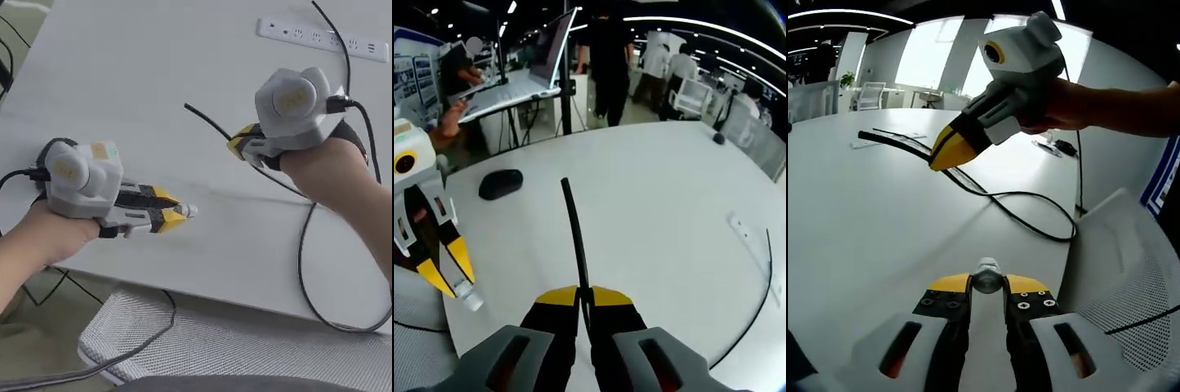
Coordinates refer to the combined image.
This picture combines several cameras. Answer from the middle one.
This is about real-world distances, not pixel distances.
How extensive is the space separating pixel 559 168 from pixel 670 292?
0.330 m

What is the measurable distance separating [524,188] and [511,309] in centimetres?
23.2

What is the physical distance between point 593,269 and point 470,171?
0.377m

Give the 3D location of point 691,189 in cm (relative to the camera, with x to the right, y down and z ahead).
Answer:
(24.9, -1.9, 37.3)

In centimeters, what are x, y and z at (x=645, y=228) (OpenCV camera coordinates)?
(9.9, 5.7, 28.9)

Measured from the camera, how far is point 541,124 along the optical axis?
206.0 centimetres

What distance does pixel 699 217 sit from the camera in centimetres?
31.5

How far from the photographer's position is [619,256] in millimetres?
252

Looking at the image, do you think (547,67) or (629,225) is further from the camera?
(547,67)

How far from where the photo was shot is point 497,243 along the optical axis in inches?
9.75

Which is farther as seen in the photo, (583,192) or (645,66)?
(645,66)

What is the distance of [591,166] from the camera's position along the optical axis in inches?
15.52

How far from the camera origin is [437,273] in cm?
10.3

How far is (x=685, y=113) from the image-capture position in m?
2.179

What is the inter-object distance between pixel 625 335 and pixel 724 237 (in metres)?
0.364

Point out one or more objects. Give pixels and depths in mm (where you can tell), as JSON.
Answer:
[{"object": "black mouse", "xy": [501, 184], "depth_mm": 302}, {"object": "cable", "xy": [573, 221]}]

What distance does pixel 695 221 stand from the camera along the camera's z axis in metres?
0.306

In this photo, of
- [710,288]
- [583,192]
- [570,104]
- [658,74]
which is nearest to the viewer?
[710,288]
